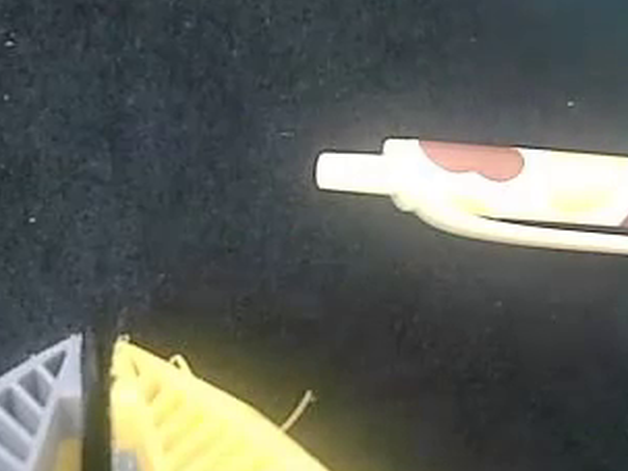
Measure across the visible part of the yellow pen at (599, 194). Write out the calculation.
True span ≈ 1.5 cm
Edge pixels: (595, 251), (602, 154)
Span in the image = √((602 − 595)² + (251 − 154)²) = 97 px
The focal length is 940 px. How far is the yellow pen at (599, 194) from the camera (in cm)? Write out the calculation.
Depth = focal length × true span ÷ span in the image = 940 × 1.5 ÷ 97 = 14.5 cm
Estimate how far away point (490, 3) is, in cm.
15.1
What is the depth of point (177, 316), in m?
0.14
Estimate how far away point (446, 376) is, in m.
0.14
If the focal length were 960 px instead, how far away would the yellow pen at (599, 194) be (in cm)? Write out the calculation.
Depth = focal length × true span ÷ span in the image = 960 × 1.5 ÷ 97 = 14.8 cm
